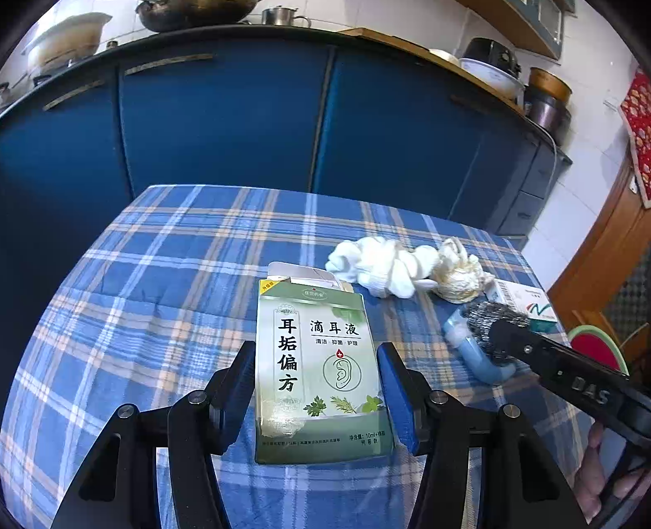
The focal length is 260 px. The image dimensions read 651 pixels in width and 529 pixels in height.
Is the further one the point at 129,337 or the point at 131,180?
the point at 131,180

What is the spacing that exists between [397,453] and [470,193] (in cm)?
80.4

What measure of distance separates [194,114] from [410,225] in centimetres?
39.4

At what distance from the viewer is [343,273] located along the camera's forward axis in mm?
202

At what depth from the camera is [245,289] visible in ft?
0.63

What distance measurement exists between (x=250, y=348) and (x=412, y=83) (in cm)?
56.6

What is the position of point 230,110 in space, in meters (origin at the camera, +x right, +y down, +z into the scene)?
(-0.163, -0.272, 0.369)

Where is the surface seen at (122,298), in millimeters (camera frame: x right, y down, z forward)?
(-167, 25, 162)

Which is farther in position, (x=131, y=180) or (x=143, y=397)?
(x=131, y=180)

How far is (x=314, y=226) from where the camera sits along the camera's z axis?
267 millimetres

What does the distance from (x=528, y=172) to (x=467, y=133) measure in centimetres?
46.0

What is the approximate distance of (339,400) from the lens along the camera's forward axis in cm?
9.3

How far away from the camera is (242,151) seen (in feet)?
1.41

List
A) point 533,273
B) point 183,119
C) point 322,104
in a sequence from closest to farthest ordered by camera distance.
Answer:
point 533,273, point 183,119, point 322,104

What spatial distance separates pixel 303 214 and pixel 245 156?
253 mm

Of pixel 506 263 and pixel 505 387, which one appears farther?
pixel 506 263

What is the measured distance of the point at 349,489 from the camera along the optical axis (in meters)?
0.10

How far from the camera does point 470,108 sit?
0.49 metres

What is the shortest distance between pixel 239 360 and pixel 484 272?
0.22 meters

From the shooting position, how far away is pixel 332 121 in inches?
17.49

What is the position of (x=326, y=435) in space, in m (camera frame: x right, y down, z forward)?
(0.001, 0.065, 0.082)

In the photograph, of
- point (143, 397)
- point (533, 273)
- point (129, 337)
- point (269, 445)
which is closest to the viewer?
point (269, 445)

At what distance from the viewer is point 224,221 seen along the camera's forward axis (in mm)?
254
